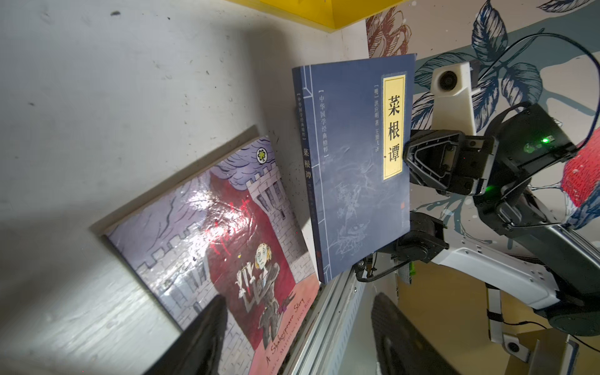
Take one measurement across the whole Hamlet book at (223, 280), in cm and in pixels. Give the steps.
Physical span ≈ 13.4 cm
Opposite edges: (170, 314), (300, 232)
Apparent span = √((300 - 170)² + (314 - 232)²) = 154 px
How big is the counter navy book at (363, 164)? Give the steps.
Physical span ≈ 18.7 cm
Opposite edges: (353, 60), (373, 251)
Apparent span = √((373 - 353)² + (251 - 60)²) = 192 px
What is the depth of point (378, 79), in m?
0.19
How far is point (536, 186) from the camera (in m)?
0.55
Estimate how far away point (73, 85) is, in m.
0.10
